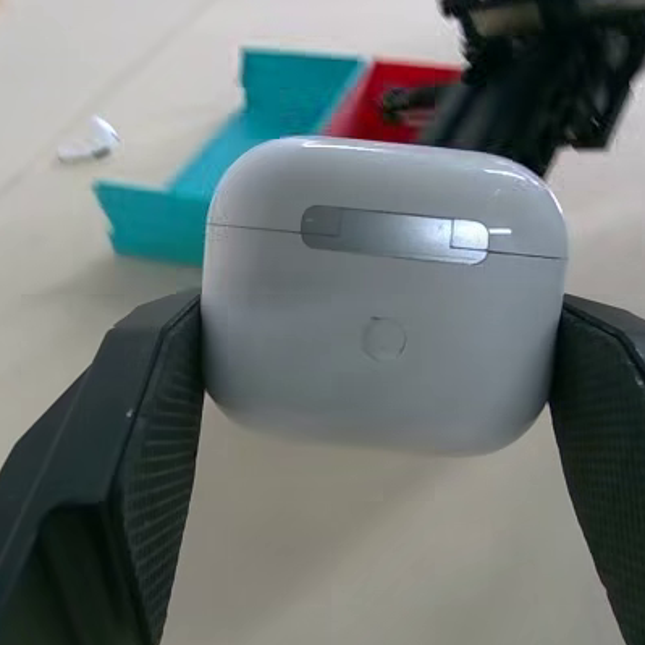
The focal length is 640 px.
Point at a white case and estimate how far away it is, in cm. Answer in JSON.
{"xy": [385, 293], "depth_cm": 8.9}
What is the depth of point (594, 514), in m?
0.080
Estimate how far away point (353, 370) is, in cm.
9.1
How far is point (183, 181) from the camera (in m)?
0.376
